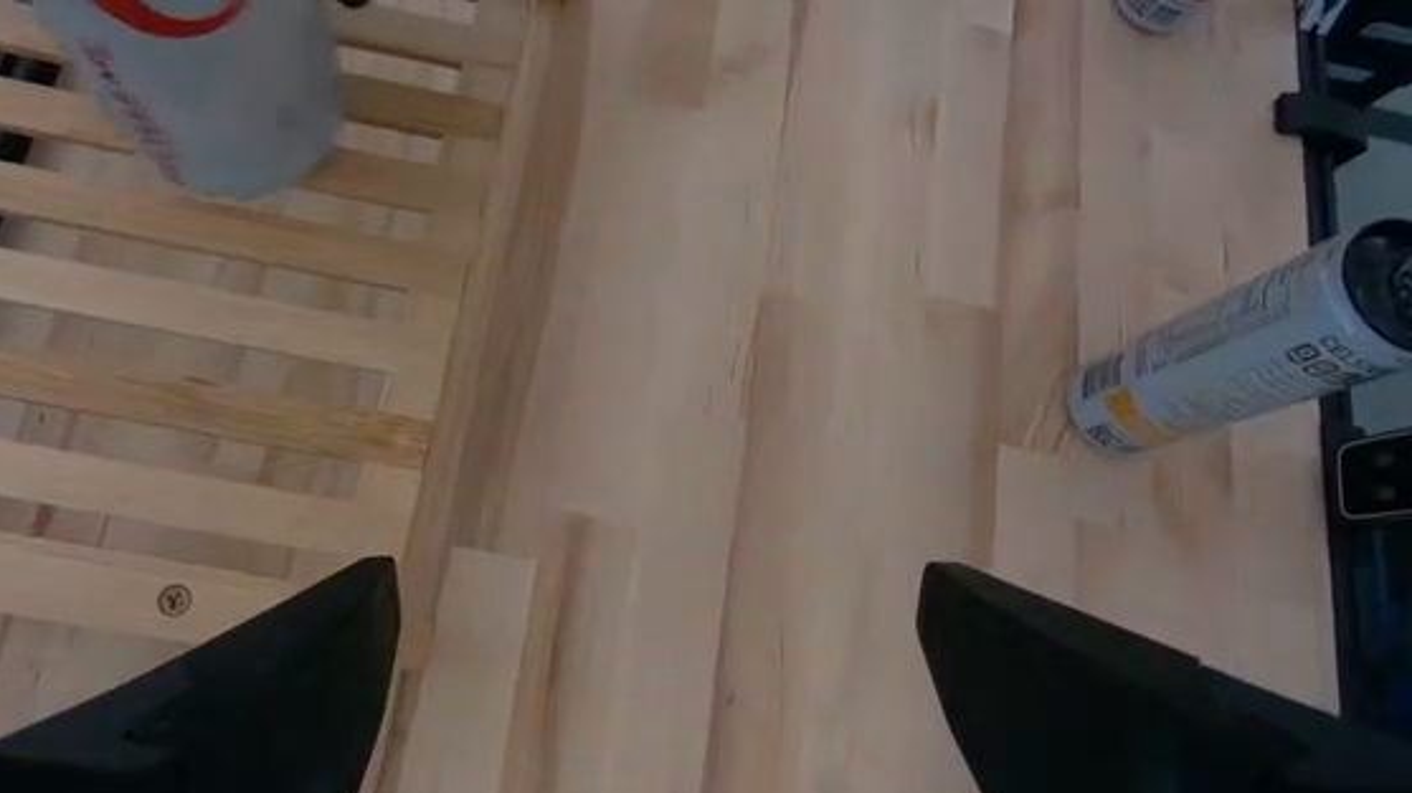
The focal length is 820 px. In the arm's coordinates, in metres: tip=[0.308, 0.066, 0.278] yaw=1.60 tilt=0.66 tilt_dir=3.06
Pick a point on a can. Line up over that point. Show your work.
Can: at (1301, 333)
Spot straight below the gripper: (577, 693)
Gap right in the picture: about 0.276 m
Gap up in the picture: about 0.130 m
Picture right, in the arm's axes = (cos(yaw), sin(yaw)) = (cos(1.60), sin(1.60)) = (-0.029, 1.000)
Picture up, in the arm's axes = (-sin(yaw), cos(yaw)) = (-1.000, -0.029)
Move = gap right * picture right + gap up * picture up = 0.276 * (-0.029, 1.000) + 0.130 * (-1.000, -0.029) = (-0.138, 0.272) m
Goal = tip + move = (0.308, 0.066) + (-0.138, 0.272) = (0.170, 0.338) m
Length of the move = sqrt((-0.138)^2 + 0.272^2) = 0.305 m
Lined up to begin with (within 0.02 m)? 0.305 >= 0.02, so no
